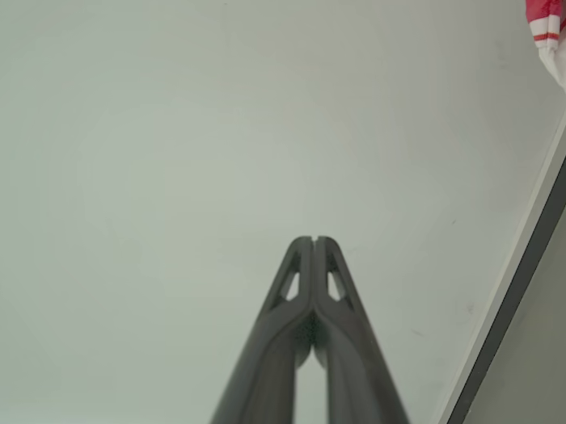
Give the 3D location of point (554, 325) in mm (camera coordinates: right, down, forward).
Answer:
(493, 208, 671)

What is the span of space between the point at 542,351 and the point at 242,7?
30.79 inches

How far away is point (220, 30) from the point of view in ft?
1.835

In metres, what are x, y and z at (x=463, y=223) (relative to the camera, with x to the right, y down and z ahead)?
(0.326, 0.020, 0.694)

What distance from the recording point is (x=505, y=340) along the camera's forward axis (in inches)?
32.01

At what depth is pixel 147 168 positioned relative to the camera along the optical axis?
2.174 ft

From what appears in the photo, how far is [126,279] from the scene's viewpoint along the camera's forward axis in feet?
2.530

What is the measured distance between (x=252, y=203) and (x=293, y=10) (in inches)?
11.96

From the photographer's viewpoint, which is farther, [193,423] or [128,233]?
[193,423]

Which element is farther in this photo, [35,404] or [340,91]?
[35,404]

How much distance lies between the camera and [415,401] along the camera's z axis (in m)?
0.933

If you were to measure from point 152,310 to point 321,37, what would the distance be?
59.4 centimetres

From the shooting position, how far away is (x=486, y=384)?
870 millimetres

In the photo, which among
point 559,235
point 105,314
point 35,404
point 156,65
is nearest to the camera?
point 156,65

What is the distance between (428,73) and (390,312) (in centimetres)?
46.7

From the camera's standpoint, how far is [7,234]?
0.729 meters

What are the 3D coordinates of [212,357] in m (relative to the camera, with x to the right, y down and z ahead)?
(-0.153, 0.315, 0.867)

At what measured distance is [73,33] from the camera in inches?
22.40

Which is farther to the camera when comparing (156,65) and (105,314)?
(105,314)

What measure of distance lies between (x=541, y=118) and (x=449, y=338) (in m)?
0.488

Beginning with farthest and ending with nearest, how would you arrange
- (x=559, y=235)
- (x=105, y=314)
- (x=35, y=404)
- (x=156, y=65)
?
1. (x=35, y=404)
2. (x=105, y=314)
3. (x=559, y=235)
4. (x=156, y=65)

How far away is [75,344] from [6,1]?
635 mm

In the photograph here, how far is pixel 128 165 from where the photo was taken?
2.168 feet
